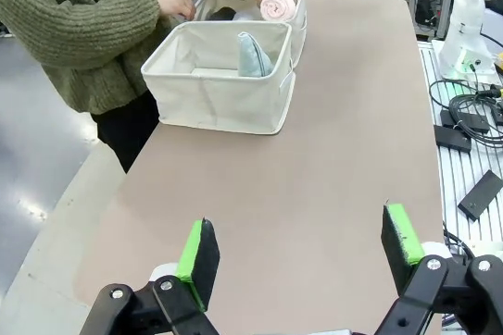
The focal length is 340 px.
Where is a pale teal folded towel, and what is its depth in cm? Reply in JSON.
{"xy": [252, 55], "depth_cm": 58.3}
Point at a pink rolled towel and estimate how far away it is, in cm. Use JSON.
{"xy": [280, 6], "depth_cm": 75.1}
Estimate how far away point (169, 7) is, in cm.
68.6
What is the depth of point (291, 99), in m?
0.743
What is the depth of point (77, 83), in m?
0.685
